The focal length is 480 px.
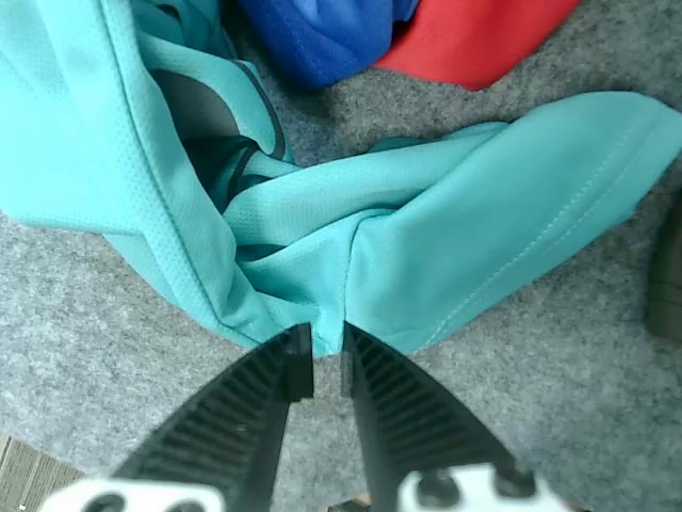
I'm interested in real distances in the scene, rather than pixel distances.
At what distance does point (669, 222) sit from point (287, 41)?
14.7 centimetres

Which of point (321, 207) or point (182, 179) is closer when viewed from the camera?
point (182, 179)

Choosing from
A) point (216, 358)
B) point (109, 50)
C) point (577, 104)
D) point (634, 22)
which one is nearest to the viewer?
point (109, 50)

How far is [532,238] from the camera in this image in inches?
5.93

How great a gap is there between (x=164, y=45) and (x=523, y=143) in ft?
0.336

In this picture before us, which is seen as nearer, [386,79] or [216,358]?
[386,79]

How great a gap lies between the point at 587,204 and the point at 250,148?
0.104m

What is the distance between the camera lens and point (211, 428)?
0.300 feet

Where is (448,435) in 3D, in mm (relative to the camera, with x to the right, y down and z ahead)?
(19, 32, 86)

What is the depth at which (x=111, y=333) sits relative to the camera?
0.211 m

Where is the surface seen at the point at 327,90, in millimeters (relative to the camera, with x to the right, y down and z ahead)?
(-4, -62, 179)

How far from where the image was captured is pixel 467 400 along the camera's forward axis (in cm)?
19.1

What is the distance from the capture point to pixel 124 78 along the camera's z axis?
4.34 inches

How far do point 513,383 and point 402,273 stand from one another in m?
0.075

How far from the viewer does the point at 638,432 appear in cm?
18.9

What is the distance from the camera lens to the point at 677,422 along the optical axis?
0.188 m

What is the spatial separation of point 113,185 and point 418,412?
93mm

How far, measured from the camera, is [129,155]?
116 millimetres

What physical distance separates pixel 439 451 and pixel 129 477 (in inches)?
2.01

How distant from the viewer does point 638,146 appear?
14.3cm

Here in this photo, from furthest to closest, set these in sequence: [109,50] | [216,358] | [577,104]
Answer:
[216,358]
[577,104]
[109,50]

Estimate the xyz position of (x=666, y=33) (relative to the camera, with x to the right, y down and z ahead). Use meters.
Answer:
(0.111, -0.076, 0.162)

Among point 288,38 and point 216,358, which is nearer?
point 288,38
